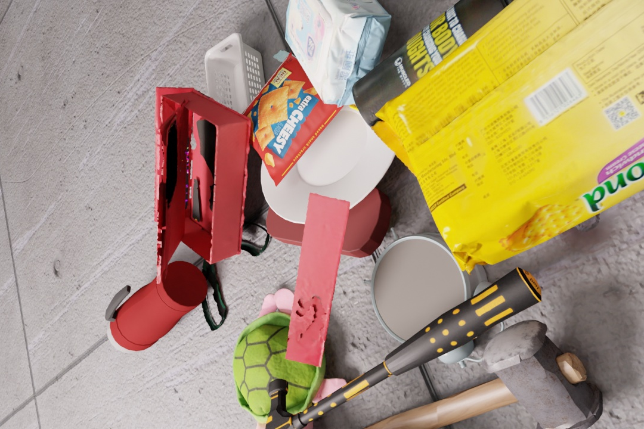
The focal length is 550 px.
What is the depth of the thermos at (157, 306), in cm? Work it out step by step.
Opposite edges: (112, 344), (201, 271)
Actual span parallel to the image plane ~ 18.1 cm
Apparent span = sqrt((201 - 112)**2 + (344 - 271)**2) = 115 px
Depth = focal length * actual span / apparent span = 550 * 18.1 / 115 = 86.6 cm
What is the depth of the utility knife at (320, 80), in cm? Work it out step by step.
Opposite edges: (273, 56), (355, 54)
Actual span parallel to the image plane ~ 10.5 cm
Apparent span = sqrt((355 - 273)**2 + (56 - 54)**2) = 82 px
Depth = focal length * actual span / apparent span = 550 * 10.5 / 82 = 70.4 cm
